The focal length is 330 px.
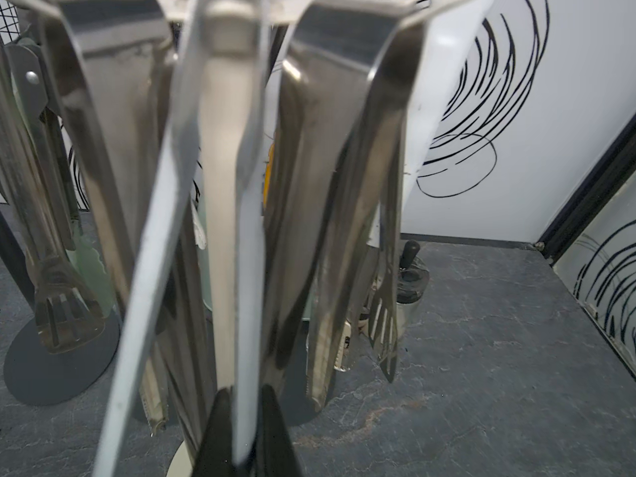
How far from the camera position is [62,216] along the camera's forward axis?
7.16 inches

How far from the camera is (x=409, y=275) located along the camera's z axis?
0.43 meters

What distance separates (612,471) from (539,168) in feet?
1.25

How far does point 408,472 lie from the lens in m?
0.39

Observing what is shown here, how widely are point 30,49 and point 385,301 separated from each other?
0.24 meters

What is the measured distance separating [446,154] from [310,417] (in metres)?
0.43

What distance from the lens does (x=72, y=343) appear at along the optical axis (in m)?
0.23

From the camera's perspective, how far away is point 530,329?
0.56m

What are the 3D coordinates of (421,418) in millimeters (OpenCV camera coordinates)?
(112, 192, 437)

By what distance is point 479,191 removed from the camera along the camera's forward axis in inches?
25.27

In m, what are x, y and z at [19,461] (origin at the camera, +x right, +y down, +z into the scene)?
(-0.312, 0.220, 0.305)

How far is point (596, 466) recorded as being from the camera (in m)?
0.45

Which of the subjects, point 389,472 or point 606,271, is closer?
point 389,472

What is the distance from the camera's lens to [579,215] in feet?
2.16

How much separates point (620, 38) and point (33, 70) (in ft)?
2.13

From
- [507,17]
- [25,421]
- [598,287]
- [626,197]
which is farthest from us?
[598,287]

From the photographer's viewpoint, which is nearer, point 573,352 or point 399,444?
point 399,444

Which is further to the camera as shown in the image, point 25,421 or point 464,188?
point 464,188

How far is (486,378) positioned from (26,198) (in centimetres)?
52.8

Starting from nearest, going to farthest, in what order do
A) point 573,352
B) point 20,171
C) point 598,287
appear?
point 20,171, point 573,352, point 598,287

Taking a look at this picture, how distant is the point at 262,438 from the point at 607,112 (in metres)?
0.68

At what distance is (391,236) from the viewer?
21.0 cm

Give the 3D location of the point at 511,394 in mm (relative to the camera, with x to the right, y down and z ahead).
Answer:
(225, 174, 482)
